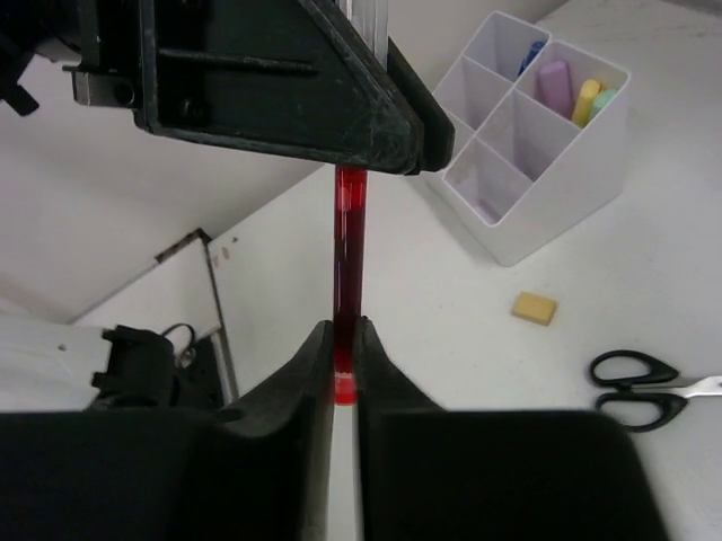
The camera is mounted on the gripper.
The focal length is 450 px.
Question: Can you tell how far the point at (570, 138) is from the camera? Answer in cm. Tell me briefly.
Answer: The point at (570, 138) has a depth from the camera of 37.6 centimeters.

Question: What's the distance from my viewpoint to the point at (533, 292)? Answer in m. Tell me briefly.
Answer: The camera sees the point at (533, 292) at a depth of 0.423 meters.

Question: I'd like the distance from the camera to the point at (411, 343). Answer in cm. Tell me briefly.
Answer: In camera coordinates, the point at (411, 343) has a depth of 44.9 centimeters.

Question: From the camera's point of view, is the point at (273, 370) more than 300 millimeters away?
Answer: yep

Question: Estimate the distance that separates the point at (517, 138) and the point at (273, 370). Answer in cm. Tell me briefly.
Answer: The Euclidean distance from the point at (517, 138) to the point at (273, 370) measures 36.4 centimeters.

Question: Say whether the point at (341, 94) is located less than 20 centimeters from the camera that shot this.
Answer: yep

